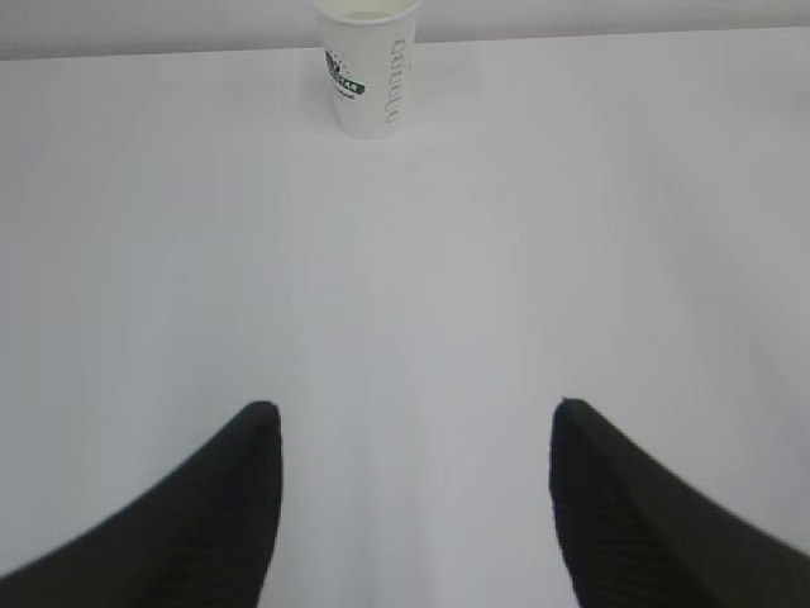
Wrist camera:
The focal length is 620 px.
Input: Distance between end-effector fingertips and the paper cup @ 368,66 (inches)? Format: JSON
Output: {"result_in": 16.0}
